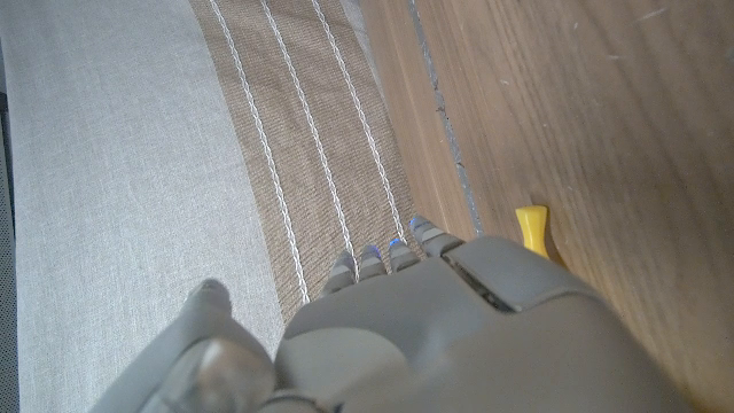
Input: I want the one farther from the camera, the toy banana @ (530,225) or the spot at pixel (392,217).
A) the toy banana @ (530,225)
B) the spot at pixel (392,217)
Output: B) the spot at pixel (392,217)
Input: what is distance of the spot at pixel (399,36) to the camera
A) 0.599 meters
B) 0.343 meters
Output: B) 0.343 meters
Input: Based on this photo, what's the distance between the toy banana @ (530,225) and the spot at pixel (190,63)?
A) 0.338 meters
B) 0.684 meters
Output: B) 0.684 meters
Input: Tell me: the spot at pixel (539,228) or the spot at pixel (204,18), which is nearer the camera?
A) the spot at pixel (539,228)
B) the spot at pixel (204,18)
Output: A) the spot at pixel (539,228)
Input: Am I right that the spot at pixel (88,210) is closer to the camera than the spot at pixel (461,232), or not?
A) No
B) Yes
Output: A) No
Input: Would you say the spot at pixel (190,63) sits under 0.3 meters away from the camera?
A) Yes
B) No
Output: B) No
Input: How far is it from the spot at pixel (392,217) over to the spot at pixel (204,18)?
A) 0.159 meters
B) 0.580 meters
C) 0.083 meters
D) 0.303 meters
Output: B) 0.580 meters
